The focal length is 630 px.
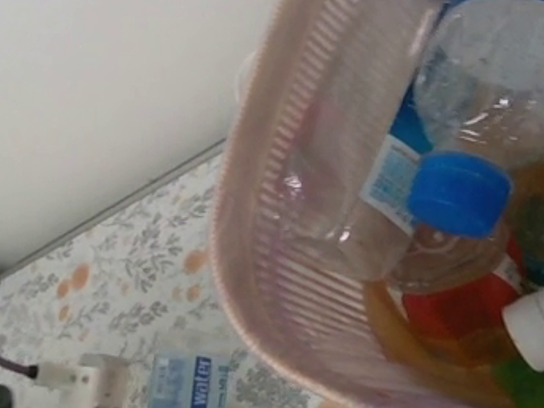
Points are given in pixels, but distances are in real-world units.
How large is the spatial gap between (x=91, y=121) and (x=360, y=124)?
52.9 cm

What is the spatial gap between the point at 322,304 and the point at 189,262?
440mm

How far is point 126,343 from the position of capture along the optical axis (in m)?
0.73

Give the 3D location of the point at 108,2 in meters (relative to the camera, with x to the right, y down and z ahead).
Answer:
(-0.161, -0.198, 0.607)

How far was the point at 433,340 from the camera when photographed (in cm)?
30.8

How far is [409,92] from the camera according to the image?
0.26m

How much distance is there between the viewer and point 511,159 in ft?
0.74

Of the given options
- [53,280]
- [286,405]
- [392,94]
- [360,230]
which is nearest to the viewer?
[360,230]

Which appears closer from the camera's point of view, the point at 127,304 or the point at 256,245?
the point at 256,245

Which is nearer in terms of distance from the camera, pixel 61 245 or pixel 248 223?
pixel 248 223

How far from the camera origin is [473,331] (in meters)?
0.30

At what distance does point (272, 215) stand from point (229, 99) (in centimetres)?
47.8

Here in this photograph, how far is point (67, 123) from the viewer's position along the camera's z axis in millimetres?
750

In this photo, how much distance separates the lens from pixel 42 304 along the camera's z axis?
0.88 metres

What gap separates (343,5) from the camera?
0.31 metres

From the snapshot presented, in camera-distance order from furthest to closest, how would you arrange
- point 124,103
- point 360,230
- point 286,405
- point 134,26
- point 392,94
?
point 124,103 → point 134,26 → point 286,405 → point 392,94 → point 360,230

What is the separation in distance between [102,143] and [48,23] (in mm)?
201

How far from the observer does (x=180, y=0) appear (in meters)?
0.61

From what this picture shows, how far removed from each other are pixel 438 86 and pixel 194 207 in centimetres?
53.7

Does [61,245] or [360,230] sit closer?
[360,230]

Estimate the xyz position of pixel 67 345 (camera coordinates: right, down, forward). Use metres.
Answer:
(-0.275, 0.190, 0.805)

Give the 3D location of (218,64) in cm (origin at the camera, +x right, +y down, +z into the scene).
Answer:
(-6.1, -15.3, 69.3)

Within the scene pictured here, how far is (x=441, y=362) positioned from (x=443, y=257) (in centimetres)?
7.0
